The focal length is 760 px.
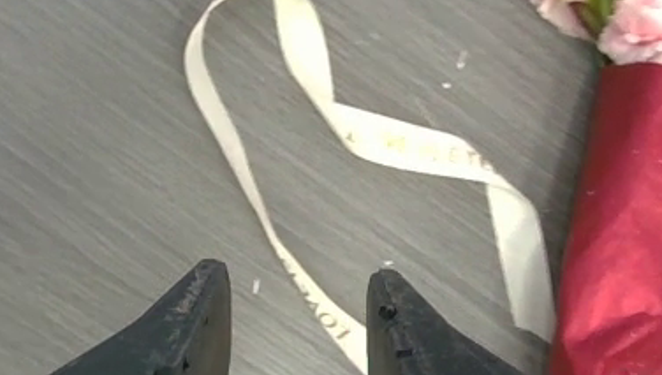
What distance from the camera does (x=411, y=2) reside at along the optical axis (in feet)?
1.369

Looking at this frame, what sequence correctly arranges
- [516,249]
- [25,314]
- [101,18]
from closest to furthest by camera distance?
[25,314]
[101,18]
[516,249]

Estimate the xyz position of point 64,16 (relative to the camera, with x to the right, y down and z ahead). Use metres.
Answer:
(-0.133, -0.085, 0.375)

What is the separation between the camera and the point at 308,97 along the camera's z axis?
1.298 feet

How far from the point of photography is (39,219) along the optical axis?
360 mm

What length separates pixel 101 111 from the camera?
0.373 meters

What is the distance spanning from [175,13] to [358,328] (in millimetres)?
185

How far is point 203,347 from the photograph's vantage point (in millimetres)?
108

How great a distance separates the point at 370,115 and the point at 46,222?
6.67 inches

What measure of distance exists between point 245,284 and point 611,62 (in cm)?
23.6

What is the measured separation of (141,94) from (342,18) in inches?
4.46

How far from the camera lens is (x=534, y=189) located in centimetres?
41.7

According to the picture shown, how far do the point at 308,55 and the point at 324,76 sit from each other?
14 mm

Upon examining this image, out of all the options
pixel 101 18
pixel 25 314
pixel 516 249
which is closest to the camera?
pixel 25 314

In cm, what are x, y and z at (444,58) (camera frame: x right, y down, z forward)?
(6.1, -7.0, 41.6)

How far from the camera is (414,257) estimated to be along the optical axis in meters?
0.396

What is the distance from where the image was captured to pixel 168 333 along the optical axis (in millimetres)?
104

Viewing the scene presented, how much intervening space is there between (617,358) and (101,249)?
0.247m

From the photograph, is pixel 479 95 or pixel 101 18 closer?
pixel 101 18

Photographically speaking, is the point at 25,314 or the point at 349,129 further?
the point at 349,129

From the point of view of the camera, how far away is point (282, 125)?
0.391 metres

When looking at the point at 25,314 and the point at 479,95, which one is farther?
the point at 479,95

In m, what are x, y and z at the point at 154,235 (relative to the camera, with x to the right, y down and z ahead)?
(-0.087, 0.023, 0.370)
